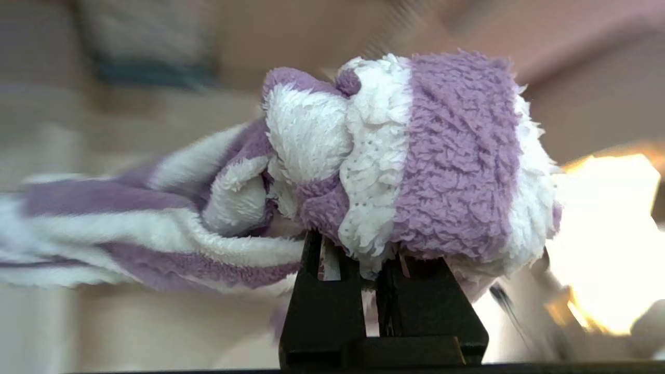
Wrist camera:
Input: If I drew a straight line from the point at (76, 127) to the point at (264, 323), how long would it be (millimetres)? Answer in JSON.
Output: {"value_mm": 252}
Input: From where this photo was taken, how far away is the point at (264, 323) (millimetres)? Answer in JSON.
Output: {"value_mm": 344}
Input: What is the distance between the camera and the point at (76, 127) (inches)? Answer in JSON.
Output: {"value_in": 11.3}
